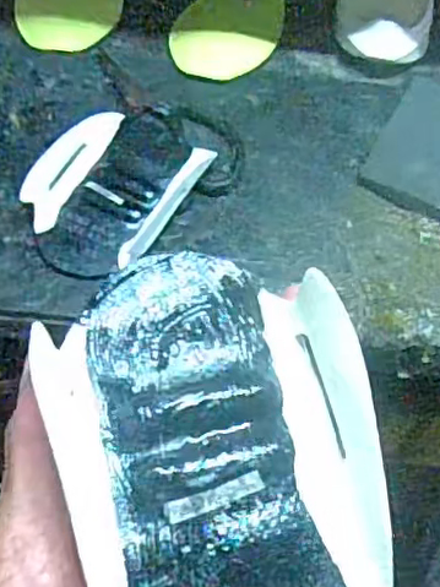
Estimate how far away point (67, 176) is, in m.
0.51
